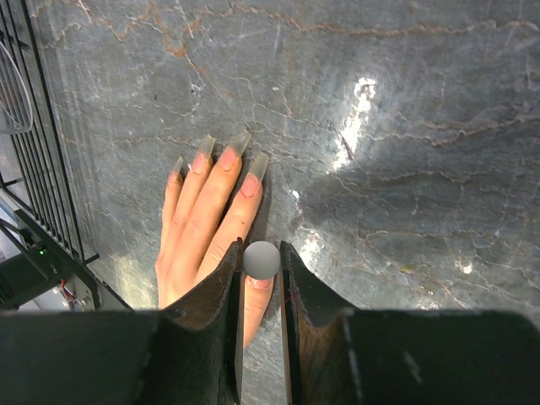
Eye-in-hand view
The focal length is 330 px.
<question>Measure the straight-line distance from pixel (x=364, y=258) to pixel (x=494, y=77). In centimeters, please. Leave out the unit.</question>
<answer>8.6</answer>
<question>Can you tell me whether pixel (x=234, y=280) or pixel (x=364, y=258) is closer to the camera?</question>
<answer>pixel (x=234, y=280)</answer>
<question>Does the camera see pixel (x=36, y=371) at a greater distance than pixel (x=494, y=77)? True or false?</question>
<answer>False</answer>
